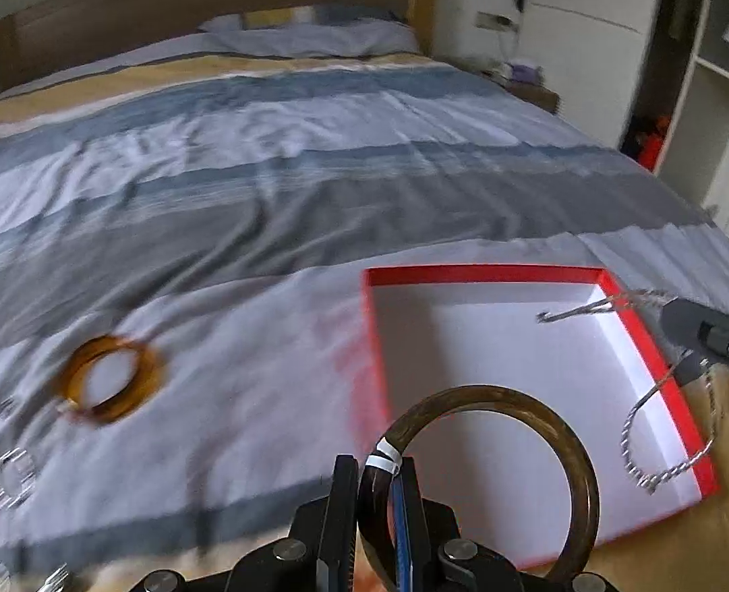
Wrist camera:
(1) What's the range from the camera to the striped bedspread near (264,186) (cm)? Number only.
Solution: 47.1
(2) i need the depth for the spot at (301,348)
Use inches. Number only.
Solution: 11.3
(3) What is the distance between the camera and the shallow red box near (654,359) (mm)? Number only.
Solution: 247
